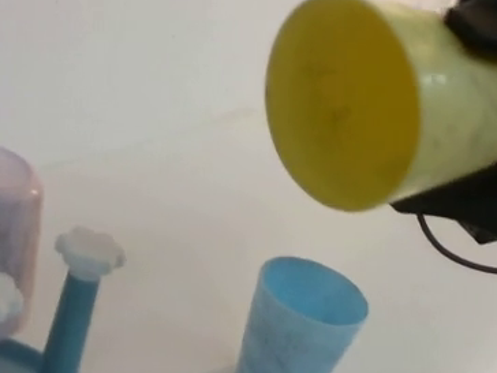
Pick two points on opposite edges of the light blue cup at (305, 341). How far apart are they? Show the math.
True size: about 7.0 cm
Endpoints: (249, 314), (339, 358)
Apparent size = sqrt((339 - 249)^2 + (358 - 314)^2) = 100 px
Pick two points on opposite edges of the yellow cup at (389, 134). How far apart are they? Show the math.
True size: about 7.0 cm
Endpoints: (374, 206), (416, 10)
Apparent size = sqrt((416 - 374)^2 + (206 - 10)^2) = 200 px
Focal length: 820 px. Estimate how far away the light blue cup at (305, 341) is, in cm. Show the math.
Distance from the camera = focal length * true size / apparent size = 820 * 7.0 / 100 = 57.4 cm
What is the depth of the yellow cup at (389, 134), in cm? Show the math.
Distance from the camera = focal length * true size / apparent size = 820 * 7.0 / 200 = 28.7 cm
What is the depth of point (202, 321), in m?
0.657
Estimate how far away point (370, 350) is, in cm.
70.0
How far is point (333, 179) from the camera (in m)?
0.308
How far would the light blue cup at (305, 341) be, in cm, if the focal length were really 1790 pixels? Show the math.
Distance from the camera = focal length * true size / apparent size = 1790 * 7.0 / 100 = 125.3 cm
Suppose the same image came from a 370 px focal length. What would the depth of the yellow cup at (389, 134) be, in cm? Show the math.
Distance from the camera = focal length * true size / apparent size = 370 * 7.0 / 200 = 12.9 cm
